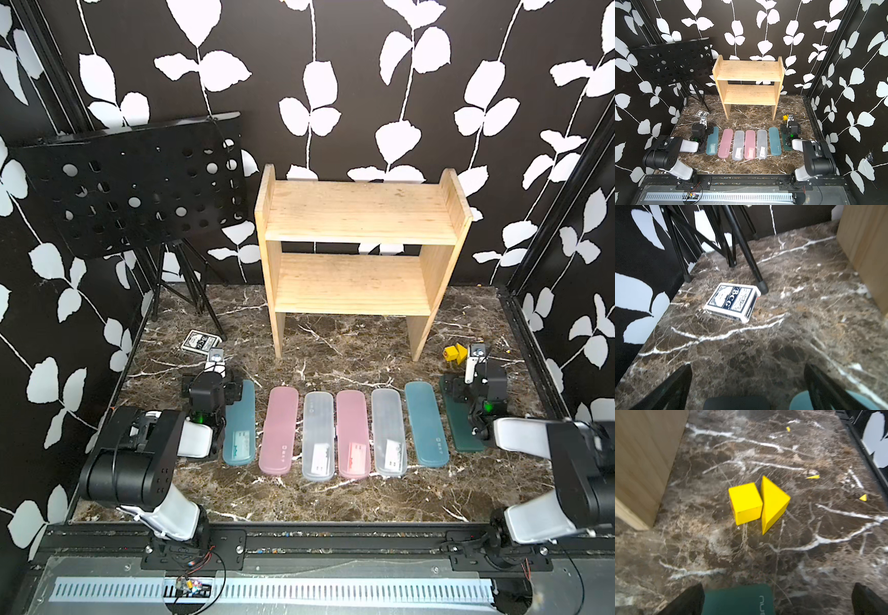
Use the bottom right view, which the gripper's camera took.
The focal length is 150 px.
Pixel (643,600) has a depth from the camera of 5.8 inches.
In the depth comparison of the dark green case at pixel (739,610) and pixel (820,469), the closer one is the dark green case at pixel (739,610).
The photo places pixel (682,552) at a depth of 6.5 inches.
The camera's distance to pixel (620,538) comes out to 6.7 inches.
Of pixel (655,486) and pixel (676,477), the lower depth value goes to pixel (655,486).
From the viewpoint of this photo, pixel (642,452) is 6.1 inches away.
